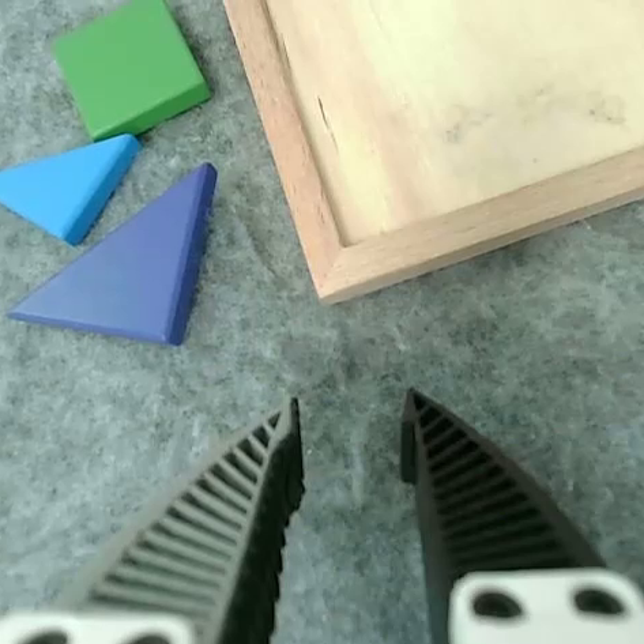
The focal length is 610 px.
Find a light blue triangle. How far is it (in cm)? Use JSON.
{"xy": [59, 185], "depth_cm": 15.8}
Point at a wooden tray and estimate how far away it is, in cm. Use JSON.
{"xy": [326, 232], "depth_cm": 14.3}
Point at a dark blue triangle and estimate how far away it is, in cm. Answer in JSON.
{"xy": [128, 271], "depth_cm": 15.1}
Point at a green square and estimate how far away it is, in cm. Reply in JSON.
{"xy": [131, 68], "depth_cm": 15.9}
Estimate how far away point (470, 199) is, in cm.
14.5
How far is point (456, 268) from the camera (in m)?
0.146
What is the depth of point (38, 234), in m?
0.162
